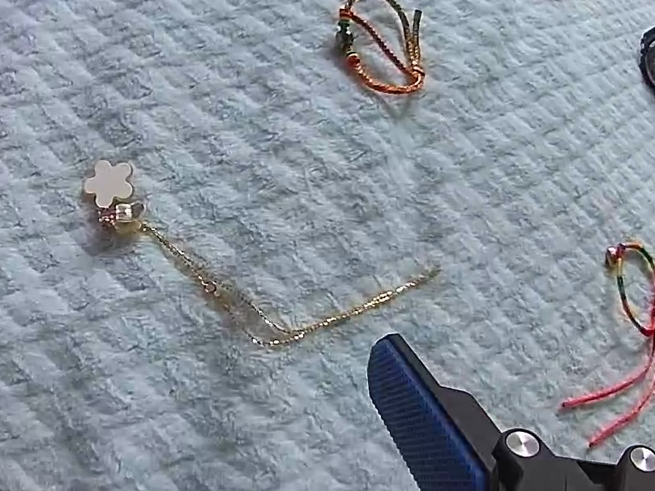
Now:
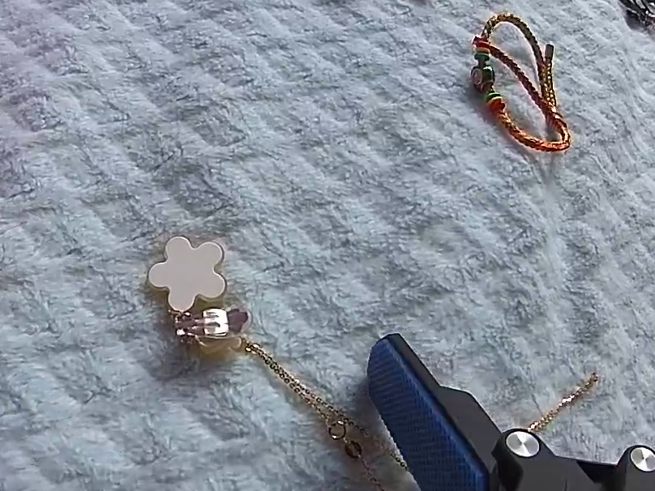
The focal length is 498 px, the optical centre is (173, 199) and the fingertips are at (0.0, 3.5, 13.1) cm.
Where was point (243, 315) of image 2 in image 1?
[141, 206]
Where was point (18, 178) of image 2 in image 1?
out of view
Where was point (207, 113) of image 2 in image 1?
[125, 77]
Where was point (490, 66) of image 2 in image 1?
[349, 31]
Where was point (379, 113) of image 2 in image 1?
[255, 71]
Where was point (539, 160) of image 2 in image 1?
[388, 100]
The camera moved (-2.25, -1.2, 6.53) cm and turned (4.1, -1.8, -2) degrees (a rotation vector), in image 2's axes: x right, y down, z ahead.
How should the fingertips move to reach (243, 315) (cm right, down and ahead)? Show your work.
In image 1: (141, 206)
Lens distortion: small
Corrected for the turn = (141, 206) rotated by (-4.1, 1.8, 2) degrees = (156, 241)
Parallax in x = 156 − 243 = -87 px
Pixels from centre = 156 − 173 = -17 px
Depth = (focal length × move right − pixels from centre × move ahead) / parallax = (498 × (-2.25) − (-17) × 6.53) / (-87) = (-1120.5 − (-111.01)) / (-87) = -1009.49 / (-87) = 11.6 cm
Right of the camera = (x − centre x) × depth / focal length = (243 − 173) × 11.6 / 498 = 1.6 cm
Down from the camera = (y − centre y) × depth / focal length = (315 − 199) × 11.6 / 498 = 2.7 cm
Offset = (right, down, depth) − fingertips = (1.6, 2.7, 11.6) − (0.0, 3.5, 13.1) = (1.6, -0.8, -1.5) cm
Between the fingers? maybe
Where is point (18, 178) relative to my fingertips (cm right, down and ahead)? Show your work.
In image 1: out of view, so can't triangulate
Depth ≈ 14.0 cm
Right of the camera = (x − centre x) × depth / focal length = (18 − 173) × 14.0 / 498 = -4.4 cm
Down from the camera = (y − centre y) × depth / focal length = (178 − 199) × 14.0 / 498 = -0.6 cm
Offset = (right, down, depth) − fingertips = (-4.4, -0.6, 14.0) − (0.0, 3.5, 13.1) = (-4.4, -4.1, 0.9) cm
Between the fingers? no
